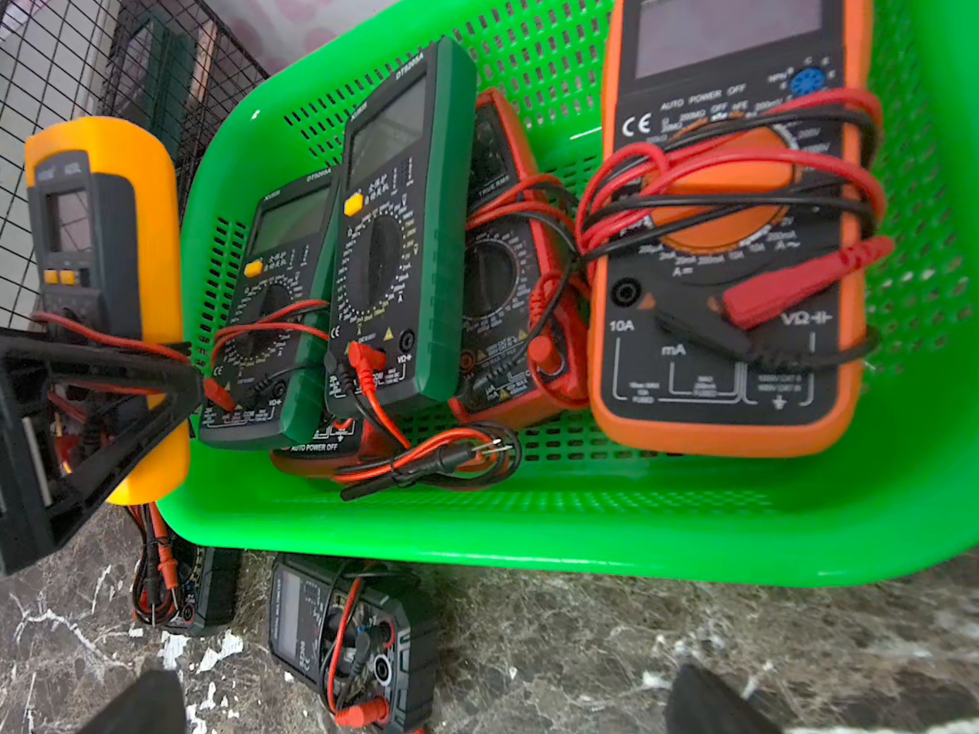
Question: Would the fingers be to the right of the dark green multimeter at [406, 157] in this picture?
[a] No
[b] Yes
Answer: b

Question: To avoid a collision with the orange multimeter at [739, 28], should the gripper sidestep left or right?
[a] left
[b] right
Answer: a

